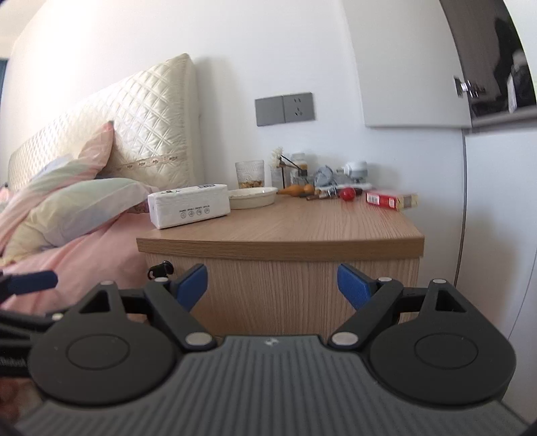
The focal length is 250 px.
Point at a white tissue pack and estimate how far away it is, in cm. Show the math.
Position in the image: (180, 206)
Edge pixels: (185, 187), (192, 222)
Size in the image = sqrt((192 - 185)**2 + (222 - 187)**2) = 36 px
Physical size ~ 5.9 cm
Distance = focal length * physical size / size in the image = 250 * 5.9 / 36 = 41.0 cm
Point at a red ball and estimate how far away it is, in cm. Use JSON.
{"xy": [347, 194], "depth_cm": 47.8}
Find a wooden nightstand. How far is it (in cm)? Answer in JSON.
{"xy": [273, 259], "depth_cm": 28.9}
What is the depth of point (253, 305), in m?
0.321
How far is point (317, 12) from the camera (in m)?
0.599
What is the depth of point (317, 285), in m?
0.289
